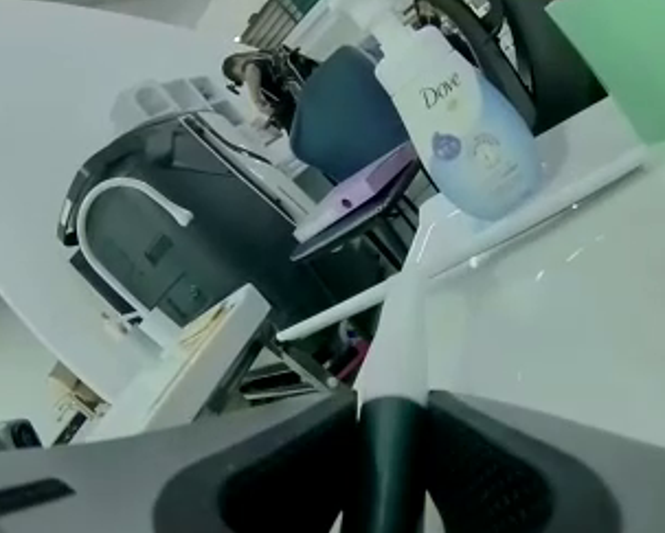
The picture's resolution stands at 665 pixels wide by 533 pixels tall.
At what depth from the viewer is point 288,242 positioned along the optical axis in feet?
3.743

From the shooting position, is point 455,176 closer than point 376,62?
Yes

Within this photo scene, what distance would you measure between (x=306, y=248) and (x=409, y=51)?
0.737 metres

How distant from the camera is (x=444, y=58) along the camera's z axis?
0.498 feet

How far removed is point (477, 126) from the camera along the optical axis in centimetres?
15.7

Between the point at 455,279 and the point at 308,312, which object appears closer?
the point at 455,279

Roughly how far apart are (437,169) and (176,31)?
4084 mm

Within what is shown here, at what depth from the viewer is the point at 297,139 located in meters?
1.110

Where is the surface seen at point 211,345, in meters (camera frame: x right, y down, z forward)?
(-0.178, 0.116, 0.487)

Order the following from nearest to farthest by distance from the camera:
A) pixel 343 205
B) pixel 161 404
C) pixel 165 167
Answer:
pixel 161 404 < pixel 343 205 < pixel 165 167

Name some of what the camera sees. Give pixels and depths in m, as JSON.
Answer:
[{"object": "blade", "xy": [490, 242], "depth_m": 0.179}]

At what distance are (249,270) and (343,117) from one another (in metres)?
0.545

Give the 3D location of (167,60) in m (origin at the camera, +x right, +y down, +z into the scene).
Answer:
(-1.621, -1.877, 2.722)

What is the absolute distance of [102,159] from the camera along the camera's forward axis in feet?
2.772

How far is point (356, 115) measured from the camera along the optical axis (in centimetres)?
93.1

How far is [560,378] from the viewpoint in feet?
0.313

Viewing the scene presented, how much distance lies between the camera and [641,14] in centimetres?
8.1

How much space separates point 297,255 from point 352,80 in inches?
21.18
